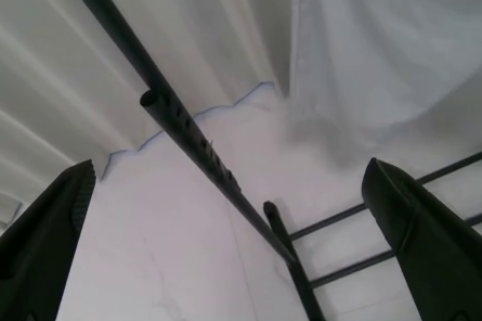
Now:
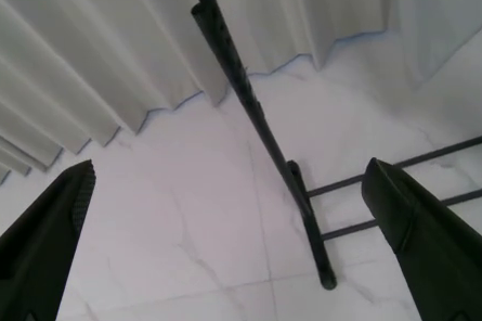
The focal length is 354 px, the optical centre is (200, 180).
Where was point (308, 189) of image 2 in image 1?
[289, 232]
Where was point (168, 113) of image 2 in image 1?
[131, 155]
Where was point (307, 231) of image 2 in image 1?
[293, 279]
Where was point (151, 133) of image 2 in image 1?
[116, 180]
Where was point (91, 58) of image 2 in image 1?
[41, 108]
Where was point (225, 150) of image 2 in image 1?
[197, 192]
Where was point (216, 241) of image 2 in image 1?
[198, 297]
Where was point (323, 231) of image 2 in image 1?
[310, 278]
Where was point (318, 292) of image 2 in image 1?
out of view
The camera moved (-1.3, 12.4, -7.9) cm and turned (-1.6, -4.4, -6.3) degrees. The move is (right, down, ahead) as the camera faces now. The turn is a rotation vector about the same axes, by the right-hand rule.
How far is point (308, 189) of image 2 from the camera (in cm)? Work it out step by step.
Match in image 1: (289, 232)
Lens distortion: small
With the camera's turn undone = (289, 232) rotated by (1.6, 4.4, 6.3) degrees = (312, 234)
Disparity in y = 234 - 189 = 45 px
Pixels from centre = 234 - 180 = 54 px
Depth = (focal length · move down - pixels from centre · move ahead) / disparity = (354 · 12.4 - 54 · (-7.9)) / 45 = (4389.6 - (-426.6)) / 45 = 4816.2 / 45 = 107.0 cm
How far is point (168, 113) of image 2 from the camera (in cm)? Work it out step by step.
Match in image 1: (131, 155)
Lens distortion: small
With the camera's turn undone = (131, 155) rotated by (1.6, 4.4, 6.3) degrees = (162, 140)
Disparity in y = 140 - 113 = 27 px
Pixels from centre = 140 - 180 = -40 px
Depth = (focal length · move down - pixels from centre · move ahead) / disparity = (354 · 12.4 - (-40) · (-7.9)) / 27 = (4389.6 - 316) / 27 = 4073.6 / 27 = 150.9 cm
